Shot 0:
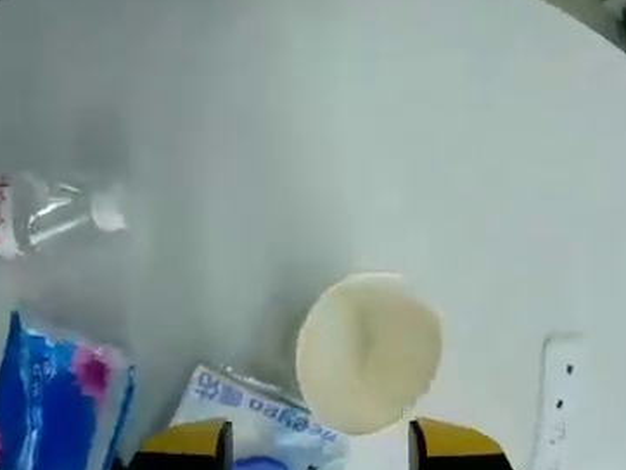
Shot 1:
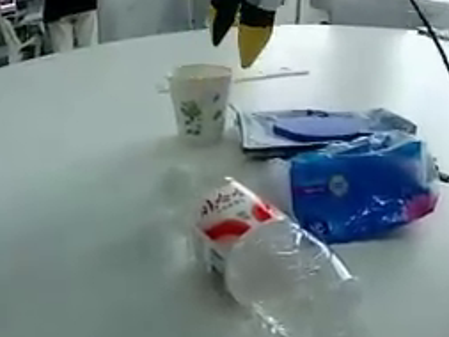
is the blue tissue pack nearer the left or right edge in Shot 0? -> left
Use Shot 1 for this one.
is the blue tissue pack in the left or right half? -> right
